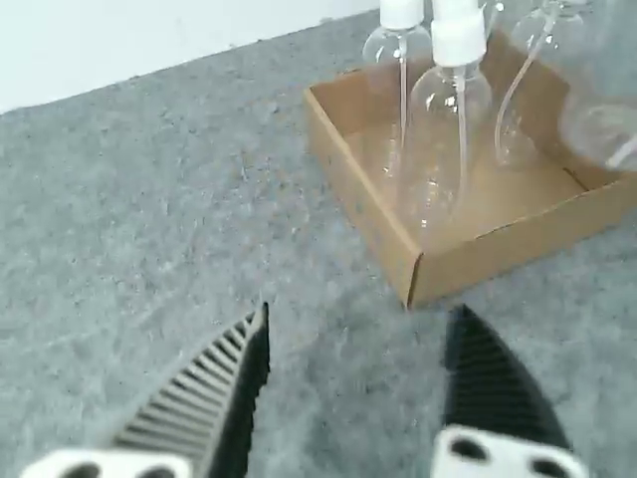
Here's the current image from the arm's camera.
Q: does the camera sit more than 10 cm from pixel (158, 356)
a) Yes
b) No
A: a)
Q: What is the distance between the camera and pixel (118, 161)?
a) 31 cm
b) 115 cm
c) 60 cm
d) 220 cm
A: a)
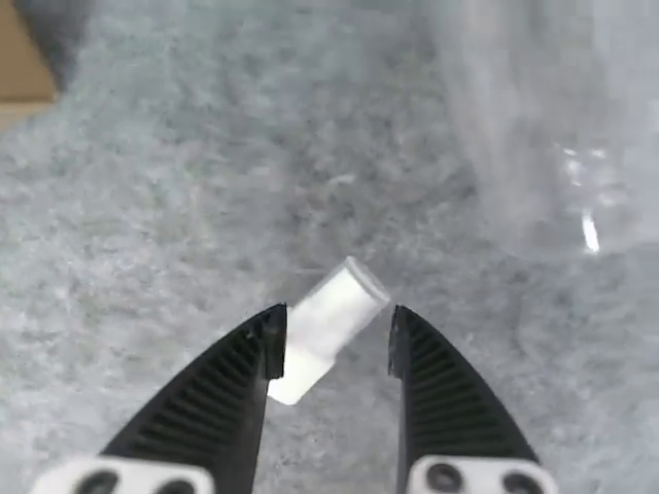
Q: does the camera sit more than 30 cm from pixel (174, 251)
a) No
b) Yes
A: a)
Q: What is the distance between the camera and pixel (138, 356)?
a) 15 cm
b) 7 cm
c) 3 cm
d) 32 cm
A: a)
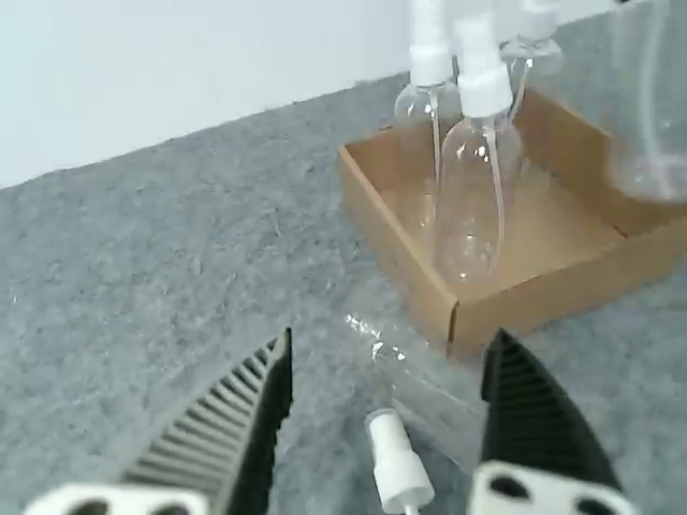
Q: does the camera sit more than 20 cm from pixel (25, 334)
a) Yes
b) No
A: a)
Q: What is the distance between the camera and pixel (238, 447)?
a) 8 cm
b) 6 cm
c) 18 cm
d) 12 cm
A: a)
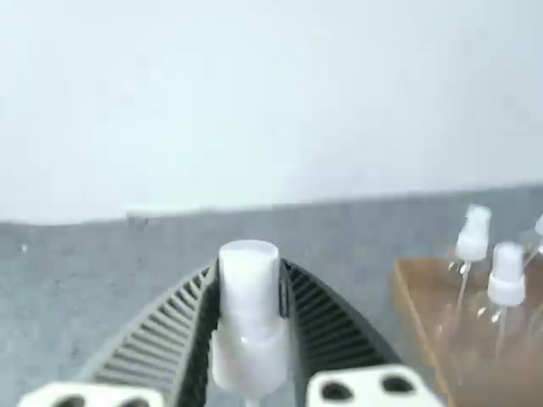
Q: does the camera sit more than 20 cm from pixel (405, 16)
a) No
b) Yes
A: b)
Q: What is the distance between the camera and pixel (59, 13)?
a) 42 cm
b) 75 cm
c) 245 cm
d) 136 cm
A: a)
